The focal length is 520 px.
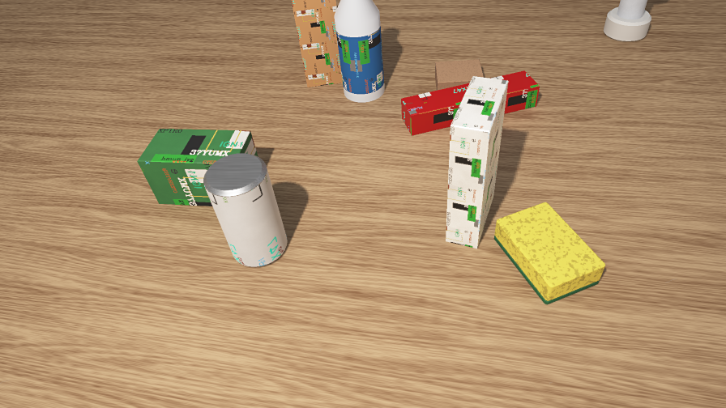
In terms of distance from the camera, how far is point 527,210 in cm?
58.3

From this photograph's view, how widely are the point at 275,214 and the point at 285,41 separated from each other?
0.525 metres

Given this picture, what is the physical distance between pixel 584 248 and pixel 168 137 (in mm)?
514

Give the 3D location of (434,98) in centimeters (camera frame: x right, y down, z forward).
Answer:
(10.3, -15.2, 74.7)

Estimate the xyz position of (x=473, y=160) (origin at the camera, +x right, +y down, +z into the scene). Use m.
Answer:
(0.108, -0.042, 0.505)

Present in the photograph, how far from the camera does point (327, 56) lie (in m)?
0.828

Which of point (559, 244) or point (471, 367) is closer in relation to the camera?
point (471, 367)

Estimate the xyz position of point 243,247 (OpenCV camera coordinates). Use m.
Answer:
(-0.132, 0.048, 0.572)

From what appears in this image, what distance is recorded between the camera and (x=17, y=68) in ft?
3.286

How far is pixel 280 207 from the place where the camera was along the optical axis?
0.668m

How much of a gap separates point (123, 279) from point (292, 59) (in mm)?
504

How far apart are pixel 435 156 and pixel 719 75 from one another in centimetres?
46.7

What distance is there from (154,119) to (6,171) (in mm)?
222

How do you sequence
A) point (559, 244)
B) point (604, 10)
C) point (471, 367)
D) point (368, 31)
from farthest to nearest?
1. point (604, 10)
2. point (368, 31)
3. point (559, 244)
4. point (471, 367)

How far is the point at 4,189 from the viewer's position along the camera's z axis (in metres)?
0.742

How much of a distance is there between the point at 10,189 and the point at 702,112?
0.987 metres

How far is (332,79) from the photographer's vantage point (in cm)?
85.8

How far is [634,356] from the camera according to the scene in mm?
486

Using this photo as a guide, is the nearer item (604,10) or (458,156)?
(458,156)

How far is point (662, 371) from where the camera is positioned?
18.66 inches

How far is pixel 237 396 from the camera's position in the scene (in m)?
0.492

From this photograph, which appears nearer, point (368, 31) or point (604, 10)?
point (368, 31)

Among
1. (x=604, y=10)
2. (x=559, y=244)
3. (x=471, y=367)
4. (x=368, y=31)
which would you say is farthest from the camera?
(x=604, y=10)
